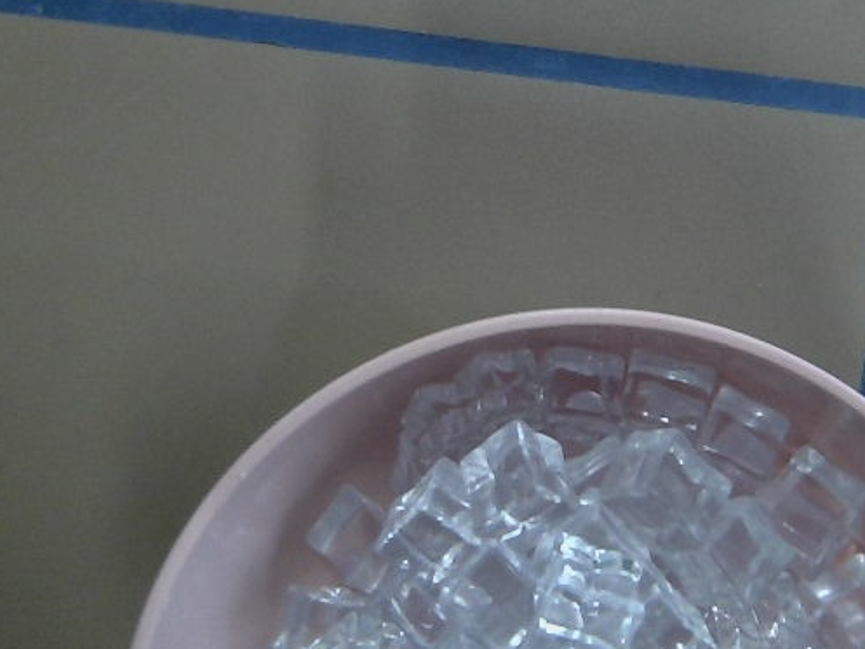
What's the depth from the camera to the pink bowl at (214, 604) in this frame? about 198 millimetres
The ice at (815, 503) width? about 26 millimetres
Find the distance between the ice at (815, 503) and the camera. about 211 millimetres
